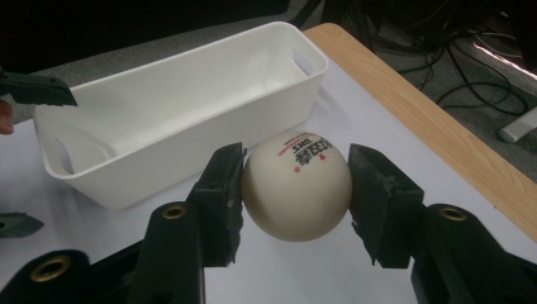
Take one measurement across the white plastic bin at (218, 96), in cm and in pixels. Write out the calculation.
Actual size: about 25.9 cm
Edge pixels: (44, 165), (323, 74)
Size in pixels = sqrt((323 - 44)^2 + (165 - 74)^2) = 293 px
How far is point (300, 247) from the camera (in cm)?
28.4
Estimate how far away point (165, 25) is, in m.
1.197
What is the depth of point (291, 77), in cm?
36.3
